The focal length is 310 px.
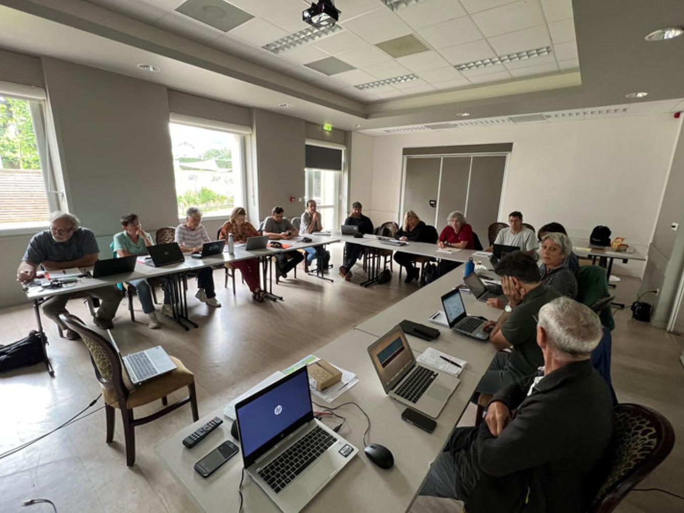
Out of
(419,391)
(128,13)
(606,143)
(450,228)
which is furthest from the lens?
(606,143)

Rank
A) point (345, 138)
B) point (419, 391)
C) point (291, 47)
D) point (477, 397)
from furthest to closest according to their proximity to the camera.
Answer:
point (345, 138) > point (291, 47) > point (477, 397) > point (419, 391)

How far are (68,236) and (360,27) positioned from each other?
3.71 metres

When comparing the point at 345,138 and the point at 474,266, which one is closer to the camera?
the point at 474,266

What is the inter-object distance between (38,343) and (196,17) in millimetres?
3511

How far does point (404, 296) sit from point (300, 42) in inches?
144

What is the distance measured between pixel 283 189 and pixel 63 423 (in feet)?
17.0

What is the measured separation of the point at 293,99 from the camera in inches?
204

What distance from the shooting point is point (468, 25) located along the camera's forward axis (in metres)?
3.28

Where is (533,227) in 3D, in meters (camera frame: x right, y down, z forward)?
(4.25, -0.65, 6.69)

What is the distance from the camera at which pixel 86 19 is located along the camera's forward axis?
119 inches

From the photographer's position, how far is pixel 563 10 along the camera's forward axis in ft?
9.57

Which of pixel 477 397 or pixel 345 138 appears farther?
pixel 345 138

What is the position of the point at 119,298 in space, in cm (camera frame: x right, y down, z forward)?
(-239, 45, 339)

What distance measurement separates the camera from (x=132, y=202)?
4.62 metres

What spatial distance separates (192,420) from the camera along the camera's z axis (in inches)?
84.8

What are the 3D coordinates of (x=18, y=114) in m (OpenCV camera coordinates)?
(-3.91, -1.72, 3.84)

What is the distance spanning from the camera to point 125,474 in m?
1.79

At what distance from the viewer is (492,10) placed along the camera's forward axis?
9.80 ft

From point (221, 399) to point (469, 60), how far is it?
4975 millimetres

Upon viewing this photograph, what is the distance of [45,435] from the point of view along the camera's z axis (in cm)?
205

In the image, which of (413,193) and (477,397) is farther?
(413,193)

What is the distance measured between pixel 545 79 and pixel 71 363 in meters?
6.90
